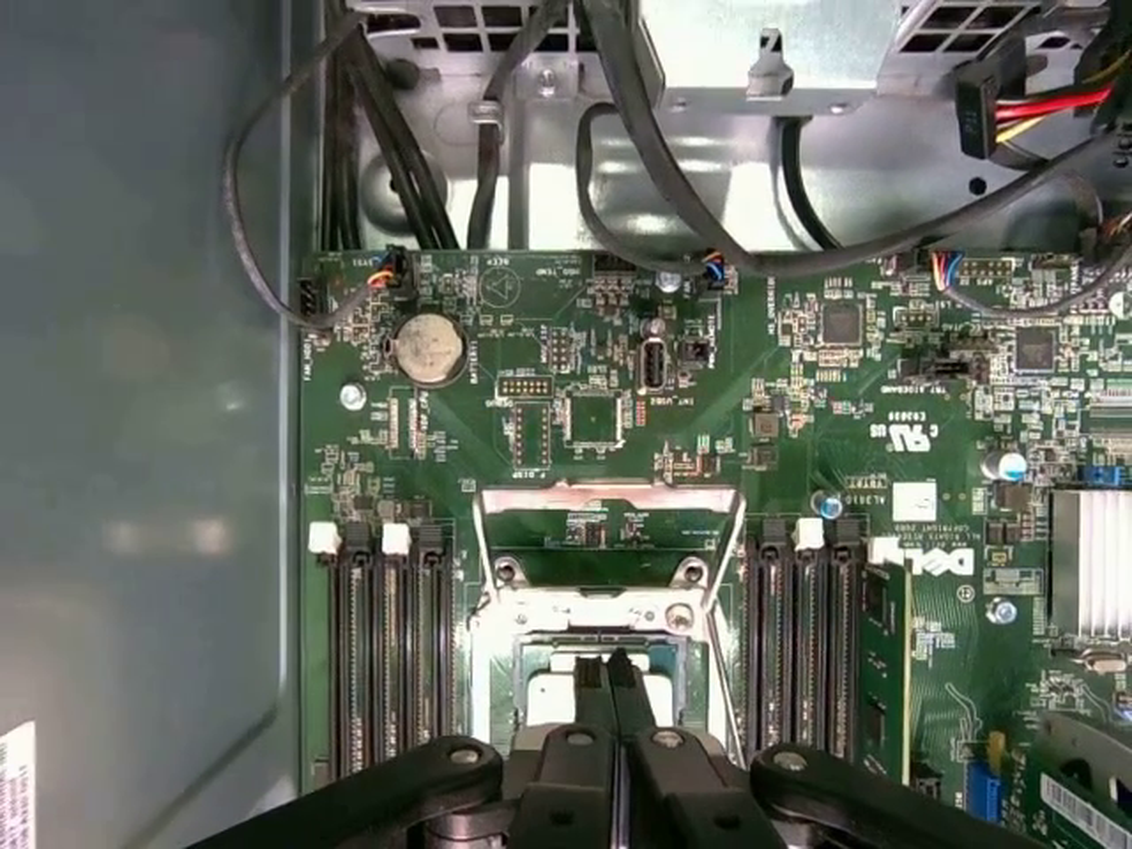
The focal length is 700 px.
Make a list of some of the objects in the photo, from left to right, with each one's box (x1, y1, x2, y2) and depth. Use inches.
1. green motherboard: [299, 251, 1132, 847]; 8.0 in
2. black RAM slot: [329, 566, 350, 780]; 8.1 in
3. black cable: [347, 34, 458, 249]; 8.6 in
4. black RAM slot: [379, 555, 405, 761]; 8.2 in
5. black cable: [467, 0, 568, 249]; 8.6 in
6. black cable: [577, 0, 1109, 278]; 5.3 in
7. black RAM slot: [745, 538, 769, 761]; 8.1 in
8. black cable: [778, 119, 842, 249]; 8.4 in
9. black RAM slot: [789, 550, 821, 745]; 8.0 in
10. black RAM slot: [826, 541, 863, 761]; 8.1 in
11. black cable: [943, 242, 1132, 320]; 7.8 in
12. silver capacitor: [980, 449, 1028, 483]; 7.9 in
13. silver heatsink: [1051, 490, 1132, 640]; 7.8 in

